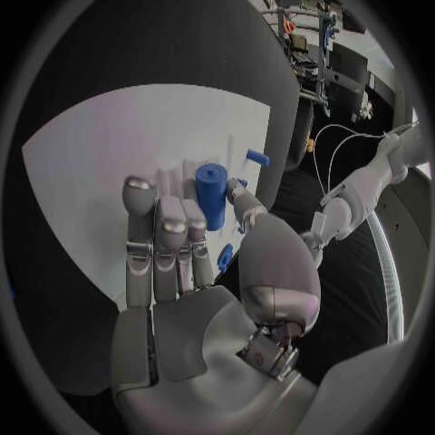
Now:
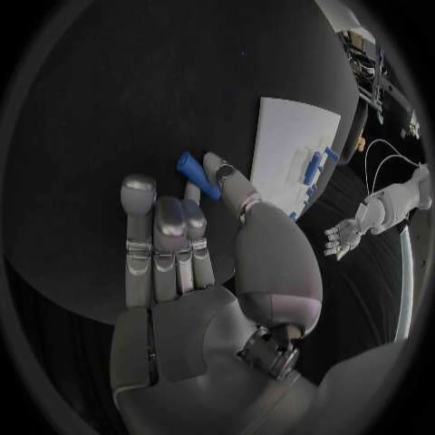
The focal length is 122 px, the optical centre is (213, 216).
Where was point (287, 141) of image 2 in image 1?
[117, 169]
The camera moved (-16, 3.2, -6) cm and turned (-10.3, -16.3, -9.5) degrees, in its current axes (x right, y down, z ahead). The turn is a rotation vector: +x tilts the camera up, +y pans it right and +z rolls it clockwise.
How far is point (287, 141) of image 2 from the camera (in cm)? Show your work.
In image 1: (117, 169)
Lens distortion: too large to triangulate
Estimated depth ~ 15.0 cm
